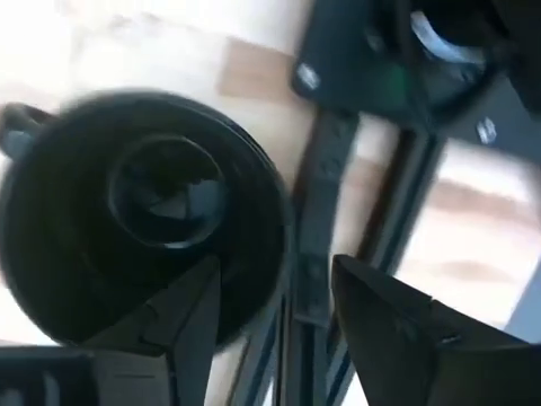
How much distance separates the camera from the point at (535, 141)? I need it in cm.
21.3cm
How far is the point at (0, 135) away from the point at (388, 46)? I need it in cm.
17.8cm
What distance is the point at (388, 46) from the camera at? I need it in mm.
183mm
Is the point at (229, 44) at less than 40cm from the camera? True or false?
true
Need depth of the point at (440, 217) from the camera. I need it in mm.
238mm
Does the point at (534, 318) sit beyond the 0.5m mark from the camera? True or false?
false
